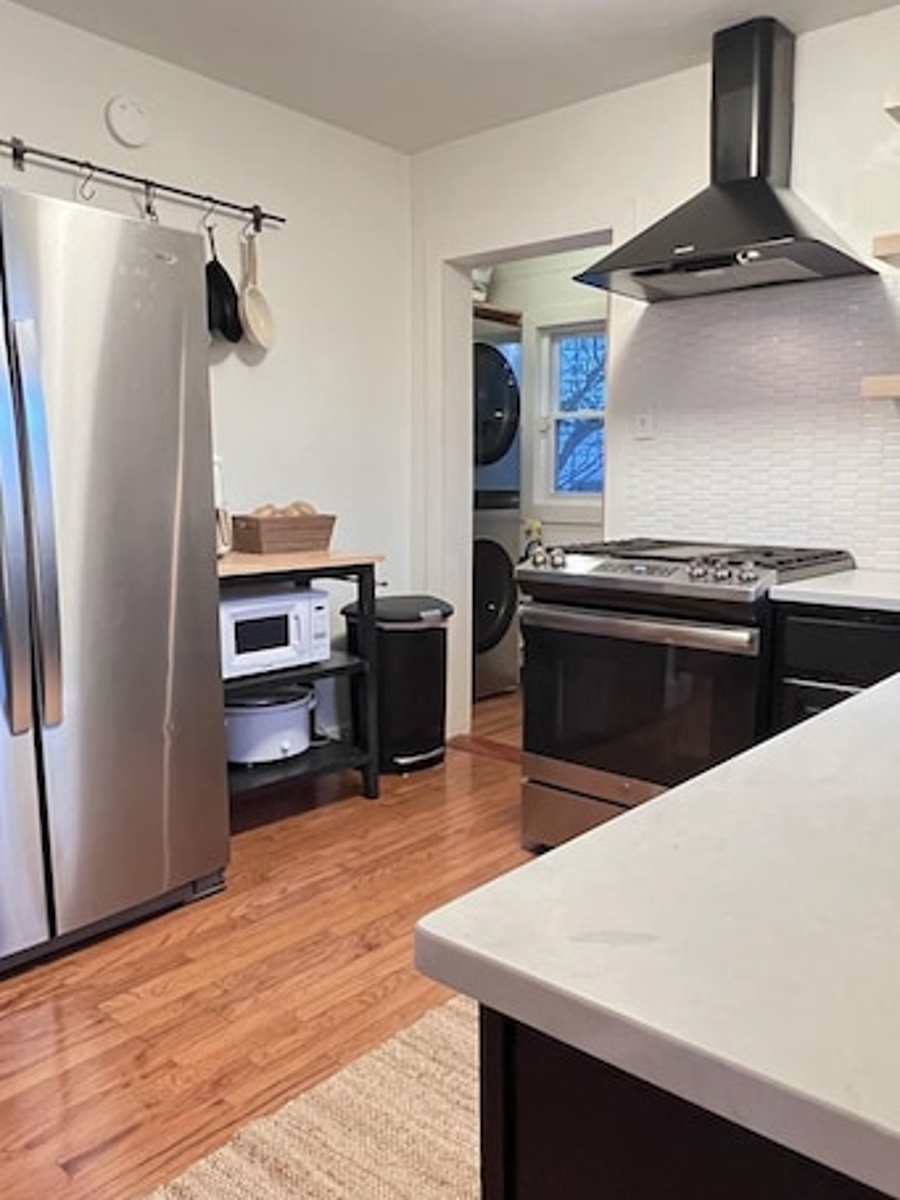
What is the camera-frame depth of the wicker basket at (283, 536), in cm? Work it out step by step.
Edges: (231, 535), (334, 530)
Physical span across the view ≈ 35.0 cm
Apparent span = √((334 − 231)² + (535 − 530)²) = 103 px
Focal length ≈ 920 px
Distance from the camera = focal length × physical span / apparent span = 920 × 35.0 / 103 = 312.6 cm
